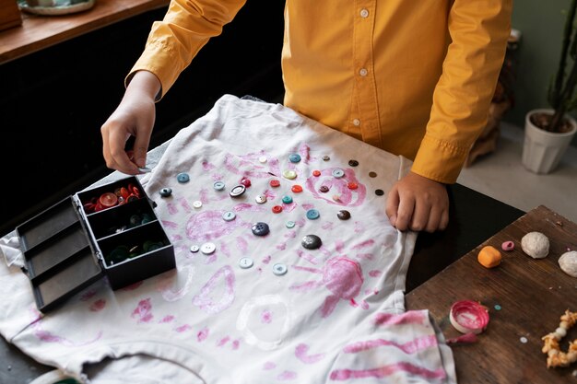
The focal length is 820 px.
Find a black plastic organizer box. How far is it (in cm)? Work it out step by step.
Pixel: (93, 241)
Edges: (23, 267), (159, 221)
Size in the image = √((159 - 23)² + (267 - 221)²) = 144 px
Real size ≈ 16.5 cm
Distance = focal length · real size / size in the image = 820 · 16.5 / 144 = 94.0 cm
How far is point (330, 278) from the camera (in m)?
0.912
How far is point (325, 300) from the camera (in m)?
0.887
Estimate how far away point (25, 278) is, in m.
0.923
